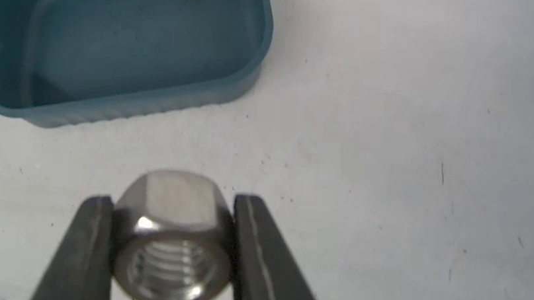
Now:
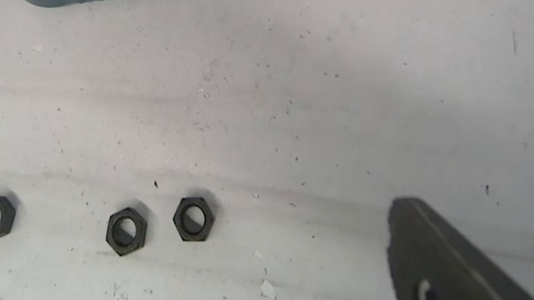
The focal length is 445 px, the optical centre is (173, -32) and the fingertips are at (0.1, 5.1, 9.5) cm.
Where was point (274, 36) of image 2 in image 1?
[239, 160]
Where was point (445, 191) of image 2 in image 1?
out of view
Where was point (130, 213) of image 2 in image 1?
out of view
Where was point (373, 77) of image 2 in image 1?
[322, 203]
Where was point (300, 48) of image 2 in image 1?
[261, 173]
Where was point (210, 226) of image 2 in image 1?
out of view
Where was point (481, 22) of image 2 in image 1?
[414, 153]
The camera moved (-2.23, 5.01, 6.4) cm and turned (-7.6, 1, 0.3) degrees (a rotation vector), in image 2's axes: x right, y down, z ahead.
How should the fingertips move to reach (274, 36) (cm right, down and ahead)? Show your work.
In image 1: (239, 160)
Lens distortion: small, but non-square pixels can throw off triangulation
Depth ≈ 30.0 cm
Right of the camera ≈ 6.9 cm
Down from the camera ≈ 4.2 cm
Offset = (right, down, depth) - fingertips = (6.9, 4.2, 30.0) - (0.1, 5.1, 9.5) = (6.8, -0.9, 20.5) cm
Would closing now pinch that exact spot? no
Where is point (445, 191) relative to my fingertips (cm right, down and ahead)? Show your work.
In image 1: out of view, so can't triangulate
Depth ≈ 24.2 cm
Right of the camera ≈ 14.9 cm
Down from the camera ≈ 11.3 cm
Offset = (right, down, depth) - fingertips = (14.9, 11.3, 24.2) - (0.1, 5.1, 9.5) = (14.8, 6.2, 14.7) cm
Would closing now pinch that exact spot? no
